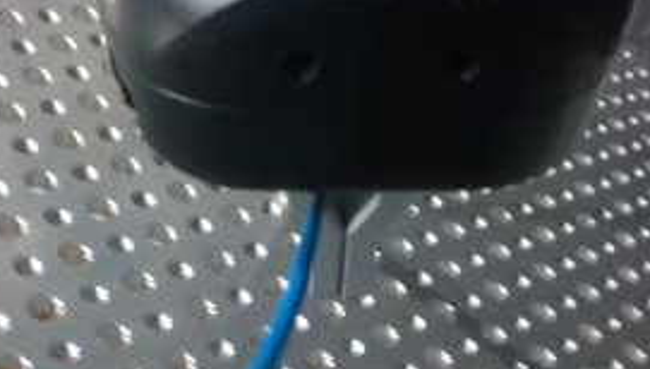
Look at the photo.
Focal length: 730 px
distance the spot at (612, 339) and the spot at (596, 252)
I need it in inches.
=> Approximately 1.7 in.
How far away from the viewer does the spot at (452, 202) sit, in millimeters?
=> Approximately 296 mm.
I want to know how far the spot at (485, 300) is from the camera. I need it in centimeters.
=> Approximately 27.0 cm.
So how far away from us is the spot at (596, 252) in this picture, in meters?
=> Approximately 0.311 m.
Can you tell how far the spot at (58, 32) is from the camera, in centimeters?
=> Approximately 26.8 cm.
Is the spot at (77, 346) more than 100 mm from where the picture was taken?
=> Yes.
